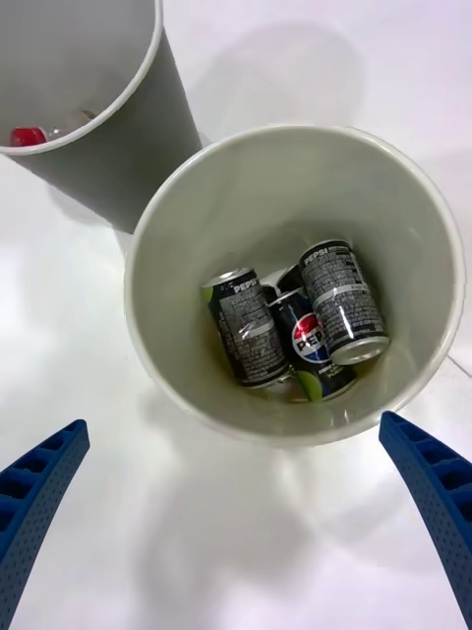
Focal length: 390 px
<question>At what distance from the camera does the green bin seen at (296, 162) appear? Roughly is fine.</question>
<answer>Close to 28 cm.</answer>
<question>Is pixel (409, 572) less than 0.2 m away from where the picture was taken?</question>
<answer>no</answer>
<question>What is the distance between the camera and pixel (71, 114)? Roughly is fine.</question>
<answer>Looks like 44 cm.</answer>
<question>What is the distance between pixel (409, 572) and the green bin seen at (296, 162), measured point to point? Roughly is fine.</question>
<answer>Roughly 40 cm.</answer>
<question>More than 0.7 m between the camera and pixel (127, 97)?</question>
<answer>no</answer>
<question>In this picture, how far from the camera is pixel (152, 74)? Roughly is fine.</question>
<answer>31 cm or so.</answer>
